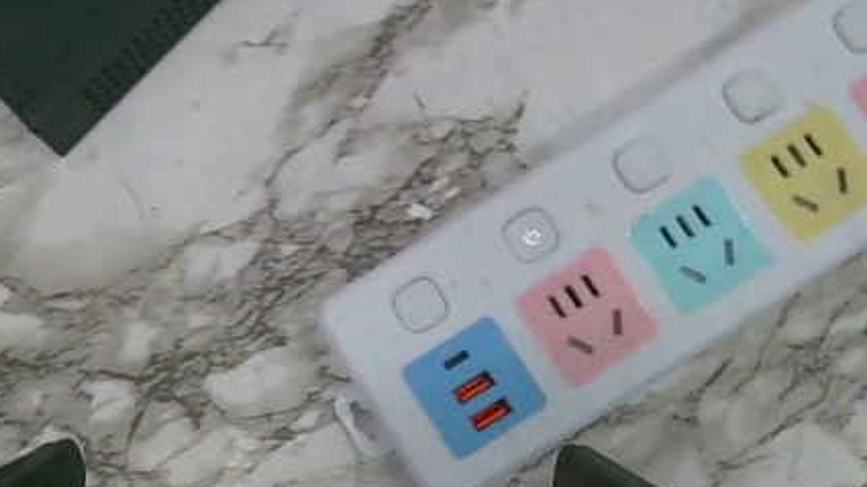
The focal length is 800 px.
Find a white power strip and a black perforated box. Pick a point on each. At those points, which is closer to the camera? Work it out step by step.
White power strip: at (525, 318), depth ≈ 25.2 cm
Black perforated box: at (64, 19), depth ≈ 28.1 cm
Comparison: 25.2 < 28.1
Closer to the camera: white power strip
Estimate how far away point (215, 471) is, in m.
0.287
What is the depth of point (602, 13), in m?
0.291
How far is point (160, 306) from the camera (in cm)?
29.4
